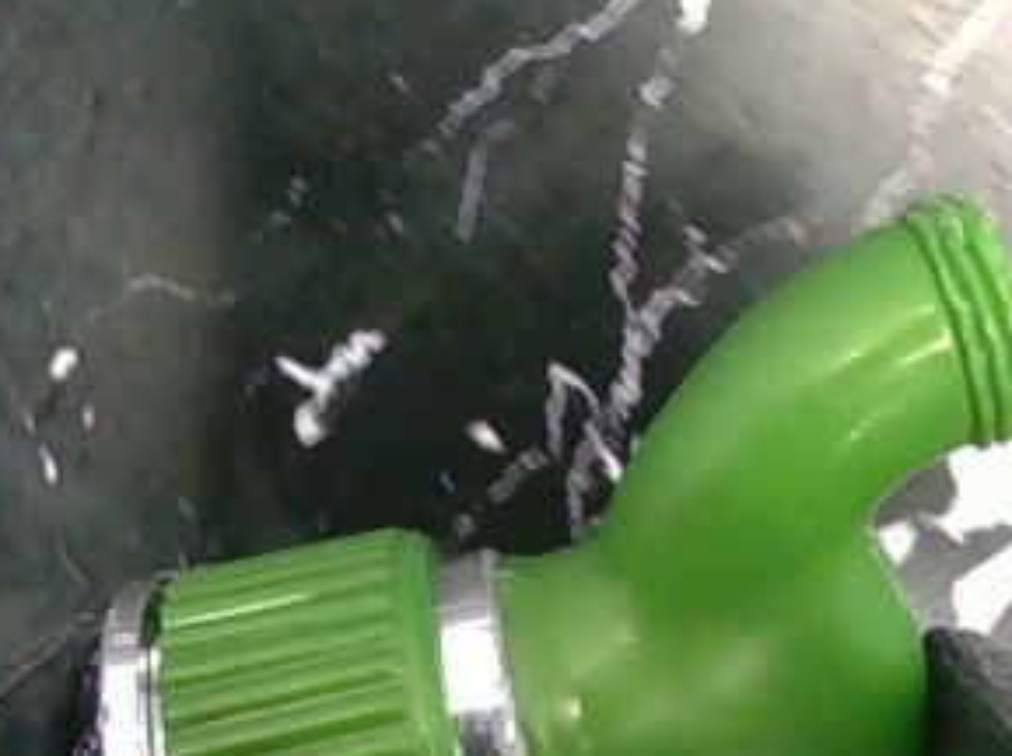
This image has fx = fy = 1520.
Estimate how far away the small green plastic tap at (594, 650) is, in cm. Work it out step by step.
True size ≈ 6.9 cm
Edge pixels: (122, 600), (926, 686)
Size in pixels = √((926 − 122)² + (686 − 600)²) = 809 px
Depth = focal length × true size / size in pixels = 1520 × 6.9 / 809 = 13.0 cm
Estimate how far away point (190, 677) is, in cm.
12.3
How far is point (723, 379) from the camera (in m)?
0.119
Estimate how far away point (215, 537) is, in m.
0.185
